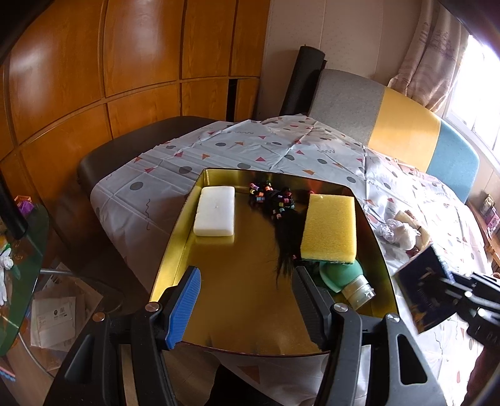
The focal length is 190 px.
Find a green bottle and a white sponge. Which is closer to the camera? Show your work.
Green bottle: at (342, 275), depth ≈ 21.0 cm
White sponge: at (215, 210), depth ≈ 29.1 cm
Comparison: 21.0 < 29.1
Closer: green bottle
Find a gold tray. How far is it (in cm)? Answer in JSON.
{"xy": [175, 250], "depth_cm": 22.6}
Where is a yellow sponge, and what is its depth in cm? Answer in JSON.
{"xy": [329, 227], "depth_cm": 22.7}
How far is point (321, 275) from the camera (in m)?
0.223
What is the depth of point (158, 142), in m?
0.527
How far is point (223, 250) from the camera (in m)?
0.264
